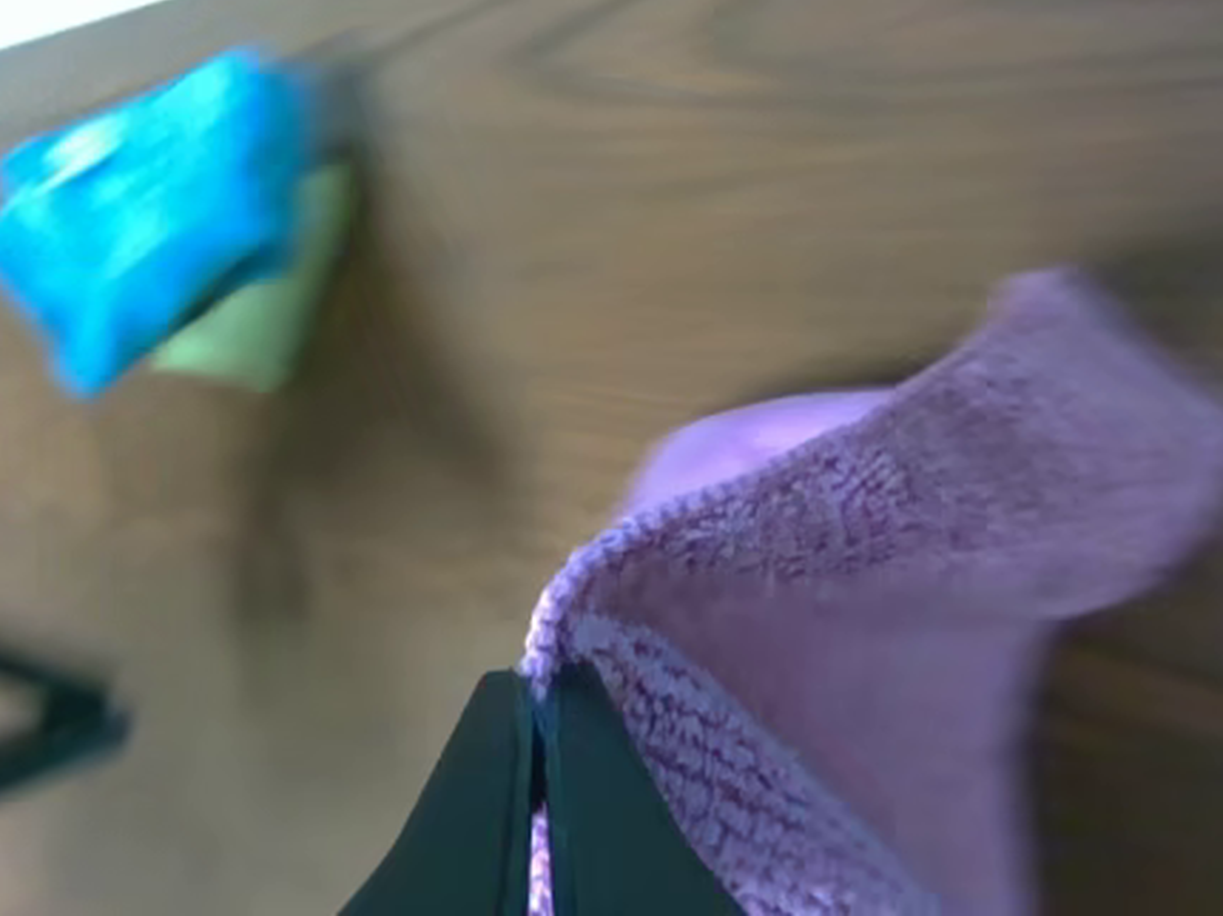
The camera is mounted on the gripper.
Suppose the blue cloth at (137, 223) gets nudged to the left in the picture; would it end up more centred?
no

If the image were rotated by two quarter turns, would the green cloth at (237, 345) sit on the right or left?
right

